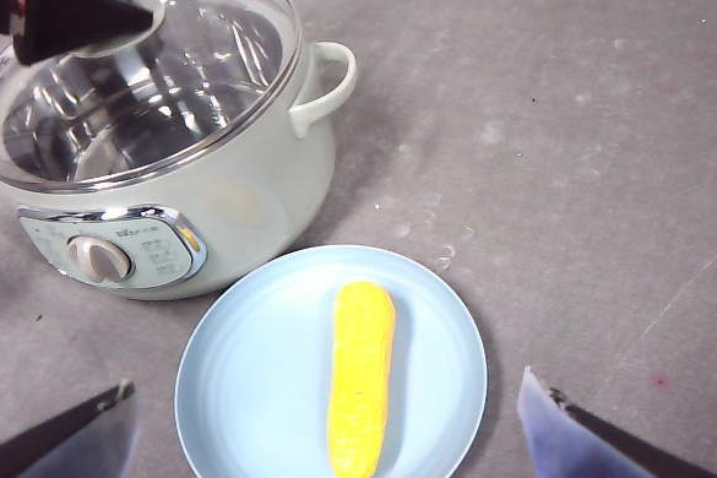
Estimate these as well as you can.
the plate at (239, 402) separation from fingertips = 25.0 cm
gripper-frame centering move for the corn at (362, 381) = Right 1.7 cm; down 9.7 cm
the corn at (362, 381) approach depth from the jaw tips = 17.0 cm
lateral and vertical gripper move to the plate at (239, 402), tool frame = Left 6.3 cm; down 13.2 cm
